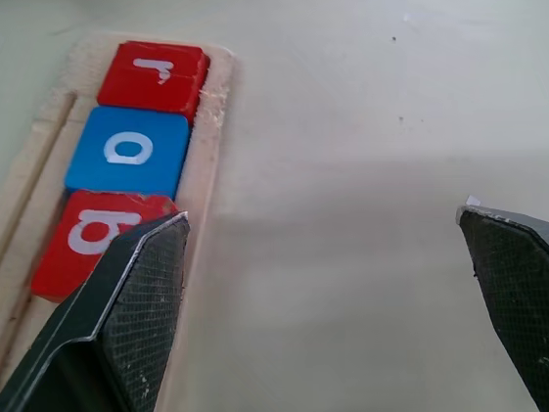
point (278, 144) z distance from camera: 5 inches.
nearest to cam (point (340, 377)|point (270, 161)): Point (340, 377).
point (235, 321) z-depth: 4 inches.
